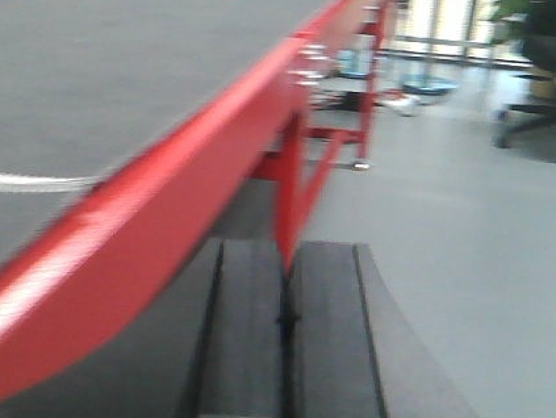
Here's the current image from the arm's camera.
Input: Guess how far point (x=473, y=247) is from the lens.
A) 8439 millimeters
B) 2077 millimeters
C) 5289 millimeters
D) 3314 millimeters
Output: B
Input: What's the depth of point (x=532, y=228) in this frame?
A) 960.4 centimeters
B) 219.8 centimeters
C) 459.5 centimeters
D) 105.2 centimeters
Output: B
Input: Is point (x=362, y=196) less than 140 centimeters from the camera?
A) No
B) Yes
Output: A
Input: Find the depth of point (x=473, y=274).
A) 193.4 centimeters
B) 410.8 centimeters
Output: A
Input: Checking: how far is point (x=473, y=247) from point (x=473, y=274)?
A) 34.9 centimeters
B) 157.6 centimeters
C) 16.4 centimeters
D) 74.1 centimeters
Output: C
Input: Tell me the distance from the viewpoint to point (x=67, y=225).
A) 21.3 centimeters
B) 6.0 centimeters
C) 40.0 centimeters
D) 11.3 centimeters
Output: C
